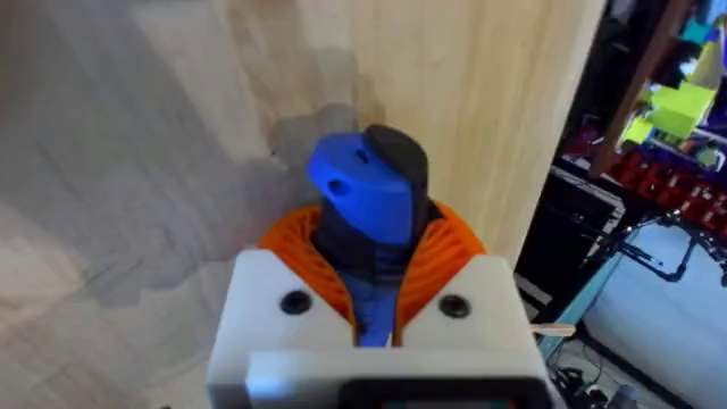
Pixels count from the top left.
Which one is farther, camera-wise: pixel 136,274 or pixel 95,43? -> That's pixel 136,274.
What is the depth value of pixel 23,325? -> 13.1 centimetres, roughly.
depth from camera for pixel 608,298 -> The depth is 288.8 centimetres.
